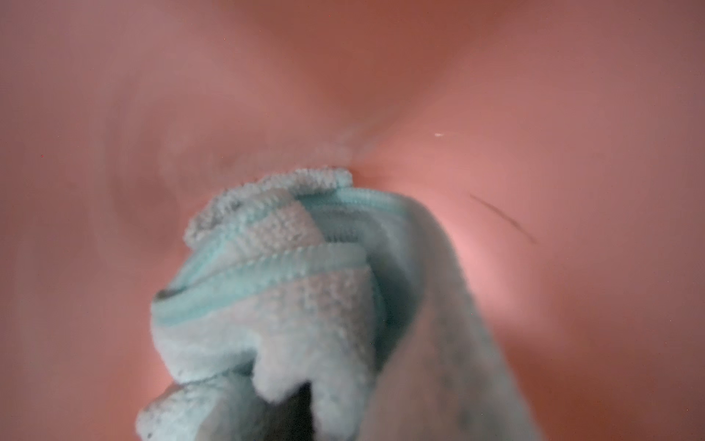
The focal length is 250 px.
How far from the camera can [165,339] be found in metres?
0.070

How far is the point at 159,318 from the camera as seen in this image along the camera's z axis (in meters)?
0.070

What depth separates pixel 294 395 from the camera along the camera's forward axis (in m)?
0.067

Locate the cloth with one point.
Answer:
[297, 298]

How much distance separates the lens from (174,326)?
0.069 metres

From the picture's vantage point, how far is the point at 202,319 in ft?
0.225

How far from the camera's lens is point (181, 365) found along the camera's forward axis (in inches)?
2.77

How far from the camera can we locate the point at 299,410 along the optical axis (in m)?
0.069
